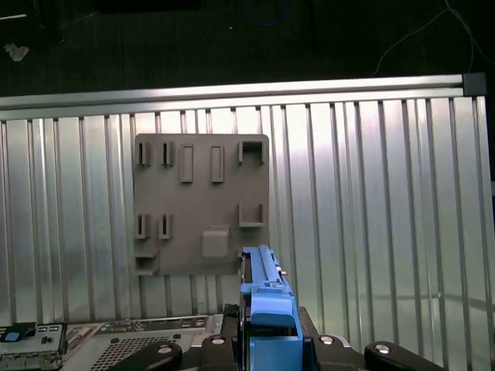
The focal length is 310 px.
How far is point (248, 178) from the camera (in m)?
0.472
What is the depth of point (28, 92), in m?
1.254
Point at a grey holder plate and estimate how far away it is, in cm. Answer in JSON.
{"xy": [202, 195], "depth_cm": 46.7}
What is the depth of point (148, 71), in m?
1.277
